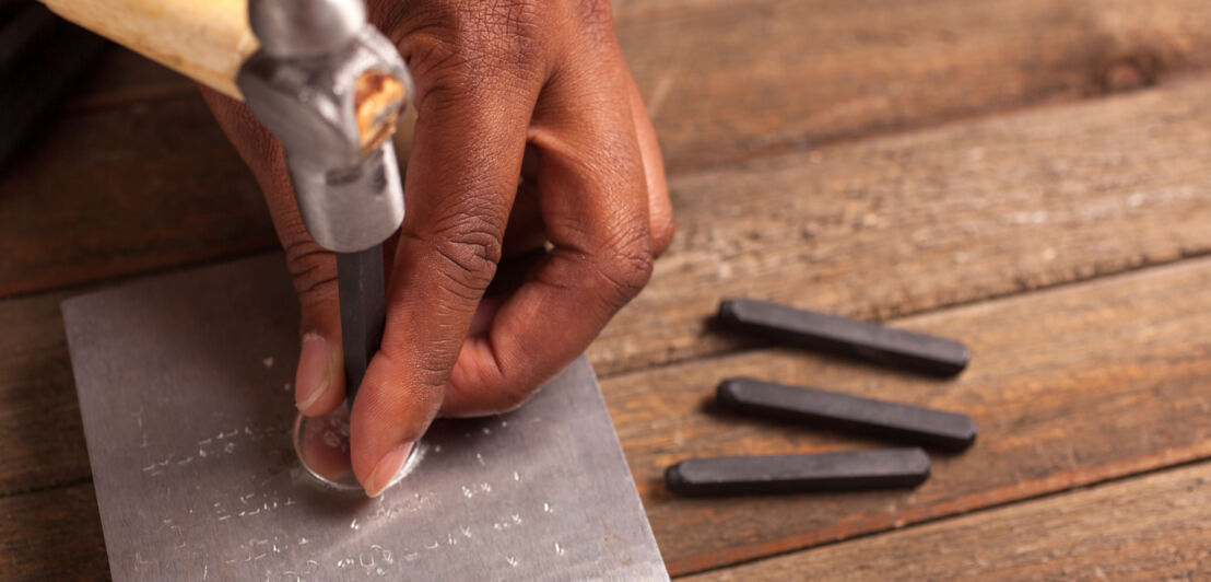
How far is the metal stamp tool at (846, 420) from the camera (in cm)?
66.2
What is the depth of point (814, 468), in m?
0.653
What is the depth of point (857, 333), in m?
0.675
